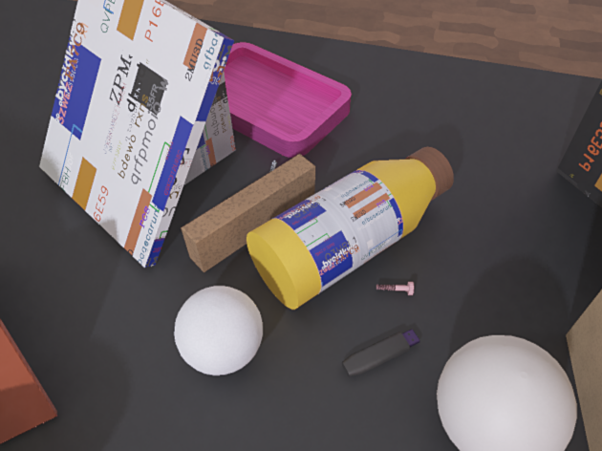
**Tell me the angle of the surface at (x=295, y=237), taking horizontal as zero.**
~11 degrees

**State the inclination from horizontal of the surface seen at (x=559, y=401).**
~36 degrees

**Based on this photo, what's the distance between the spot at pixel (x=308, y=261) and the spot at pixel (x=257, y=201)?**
~2.3 in

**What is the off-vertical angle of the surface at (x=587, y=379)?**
~0 degrees

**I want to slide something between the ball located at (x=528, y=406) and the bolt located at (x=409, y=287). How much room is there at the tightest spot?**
~2.0 in

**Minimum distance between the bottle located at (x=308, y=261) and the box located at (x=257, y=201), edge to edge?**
~0.6 in

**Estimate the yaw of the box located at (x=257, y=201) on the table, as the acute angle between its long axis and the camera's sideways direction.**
~41 degrees

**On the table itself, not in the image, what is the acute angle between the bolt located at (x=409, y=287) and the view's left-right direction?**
~3 degrees

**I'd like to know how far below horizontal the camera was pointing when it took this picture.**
~52 degrees

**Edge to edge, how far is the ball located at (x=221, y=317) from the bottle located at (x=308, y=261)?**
~0.7 in

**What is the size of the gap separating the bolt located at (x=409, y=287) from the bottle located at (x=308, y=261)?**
~0.5 in

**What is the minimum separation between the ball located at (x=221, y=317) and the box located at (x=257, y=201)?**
~1.1 in

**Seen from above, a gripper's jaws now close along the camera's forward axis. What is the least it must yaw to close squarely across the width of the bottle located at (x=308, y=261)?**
~37 degrees

